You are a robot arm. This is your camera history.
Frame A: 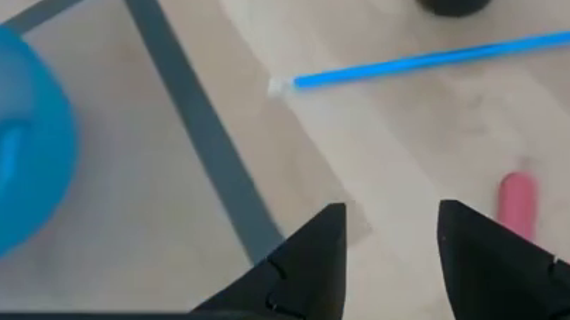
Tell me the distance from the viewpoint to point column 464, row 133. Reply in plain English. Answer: The distance between the lens and point column 464, row 133 is 27 centimeters.
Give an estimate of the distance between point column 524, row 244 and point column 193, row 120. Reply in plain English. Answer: Point column 524, row 244 and point column 193, row 120 are 28 centimeters apart.
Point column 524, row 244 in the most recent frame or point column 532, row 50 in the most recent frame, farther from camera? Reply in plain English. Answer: Depth comparison of point column 524, row 244 in the most recent frame and point column 532, row 50 in the most recent frame: the farther is point column 532, row 50 in the most recent frame.
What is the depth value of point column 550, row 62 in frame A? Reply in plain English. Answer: From the lens, point column 550, row 62 in frame A is about 27 centimeters away.
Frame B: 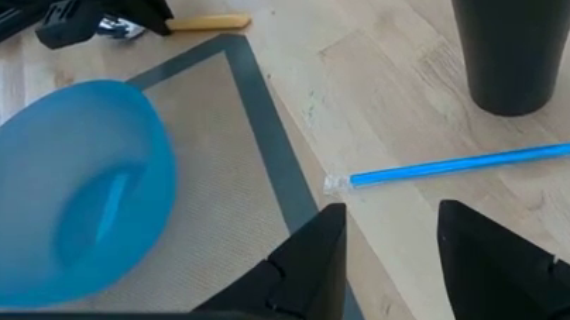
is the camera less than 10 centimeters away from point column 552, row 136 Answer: Nope
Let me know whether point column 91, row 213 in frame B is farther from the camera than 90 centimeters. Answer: Nope
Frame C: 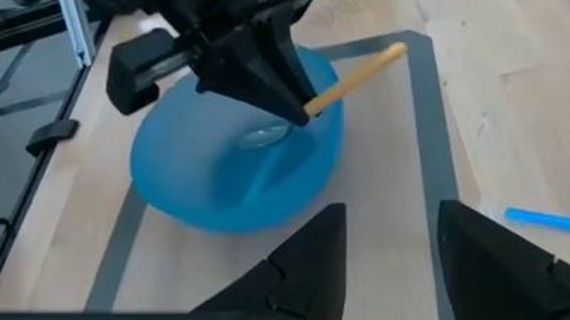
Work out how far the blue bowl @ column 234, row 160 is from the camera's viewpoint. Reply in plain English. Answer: The scene depth at the blue bowl @ column 234, row 160 is 42 centimeters.
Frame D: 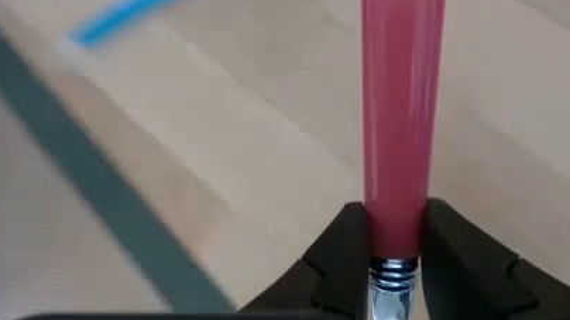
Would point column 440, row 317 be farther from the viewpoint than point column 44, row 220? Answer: Nope
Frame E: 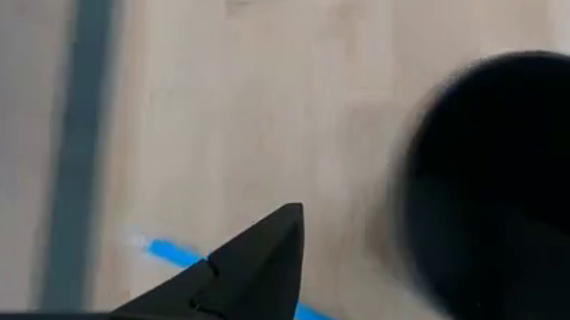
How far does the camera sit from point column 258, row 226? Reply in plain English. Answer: Along the camera's viewing axis, point column 258, row 226 is 9 centimeters out.
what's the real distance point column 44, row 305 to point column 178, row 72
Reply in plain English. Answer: The straight-line distance between point column 44, row 305 and point column 178, row 72 is 13 centimeters.
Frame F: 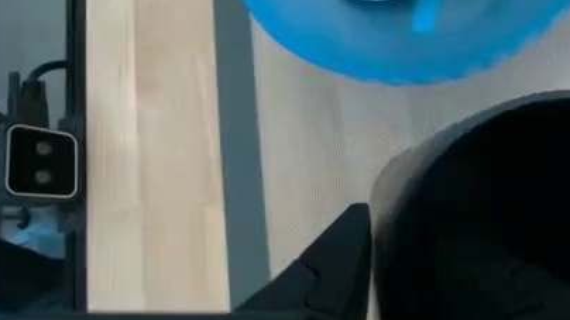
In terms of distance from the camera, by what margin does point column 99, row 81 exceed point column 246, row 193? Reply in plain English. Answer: The front-to-back separation from point column 246, row 193 back to point column 99, row 81 is 7 centimeters.
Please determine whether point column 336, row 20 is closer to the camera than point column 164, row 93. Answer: Yep
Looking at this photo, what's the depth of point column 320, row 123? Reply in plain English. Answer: The z-distance from the camera to point column 320, row 123 is 25 centimeters.
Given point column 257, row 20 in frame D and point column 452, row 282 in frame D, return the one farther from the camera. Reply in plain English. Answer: As for point column 257, row 20 in frame D and point column 452, row 282 in frame D, the farther away is point column 257, row 20 in frame D.
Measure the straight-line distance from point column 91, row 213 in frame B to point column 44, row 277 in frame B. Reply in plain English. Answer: Measured in 3D, the distance from point column 91, row 213 in frame B to point column 44, row 277 in frame B is 6 centimeters.
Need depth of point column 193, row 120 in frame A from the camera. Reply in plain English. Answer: In camera coordinates, point column 193, row 120 in frame A has a depth of 33 centimeters.
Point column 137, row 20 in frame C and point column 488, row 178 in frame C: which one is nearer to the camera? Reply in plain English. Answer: Between point column 137, row 20 in frame C and point column 488, row 178 in frame C, the lens is nearest to point column 488, row 178 in frame C.
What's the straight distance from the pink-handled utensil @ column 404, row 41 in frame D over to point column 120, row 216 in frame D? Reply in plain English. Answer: The vector from the pink-handled utensil @ column 404, row 41 in frame D to point column 120, row 216 in frame D has a length of 18 centimeters.
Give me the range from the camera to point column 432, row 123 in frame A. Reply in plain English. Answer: The distance from the camera to point column 432, row 123 in frame A is 28 centimeters.
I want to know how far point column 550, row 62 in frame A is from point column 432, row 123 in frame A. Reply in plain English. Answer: Going straight from point column 550, row 62 in frame A to point column 432, row 123 in frame A covers 9 centimeters.
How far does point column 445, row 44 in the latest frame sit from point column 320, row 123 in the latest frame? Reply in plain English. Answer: A straight line from point column 320, row 123 in the latest frame to point column 445, row 44 in the latest frame would be 8 centimeters long.
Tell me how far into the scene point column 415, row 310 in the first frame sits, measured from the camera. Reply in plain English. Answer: The camera is separated from point column 415, row 310 in the first frame by 25 centimeters.
